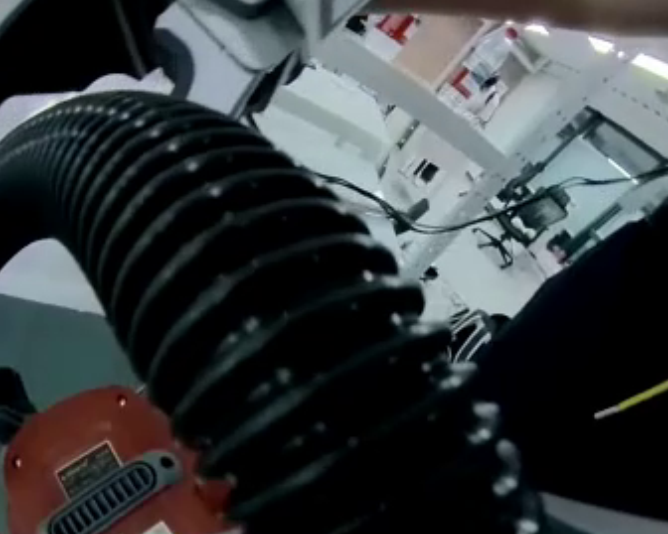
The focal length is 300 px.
Question: Please tell me the depth of the point at (x=555, y=259) as seen from the camera. Tell me briefly.
Answer: It's about 11.3 feet away.

Question: Please tell me the depth of the point at (x=422, y=108) as seen from the camera. Tell me briefly.
Answer: It's about 1.7 feet away.

Question: Please tell me the depth of the point at (x=426, y=259) as seen from the camera. Tell me briefly.
Answer: It's about 2.5 feet away.

Question: Please tell me the depth of the point at (x=525, y=229) as seen from the camera. Tell me briefly.
Answer: It's about 10.2 feet away.

Question: Please tell me the depth of the point at (x=601, y=126) as seen from the camera. Tell me briefly.
Answer: It's about 11.4 feet away.

Question: Please tell me the depth of the point at (x=609, y=92) as seen from the camera. Tell me briefly.
Answer: It's about 9.6 feet away.

Question: Tell me the distance from the viewpoint to the point at (x=571, y=137). Tell me briefly.
Answer: That's 12.7 feet.

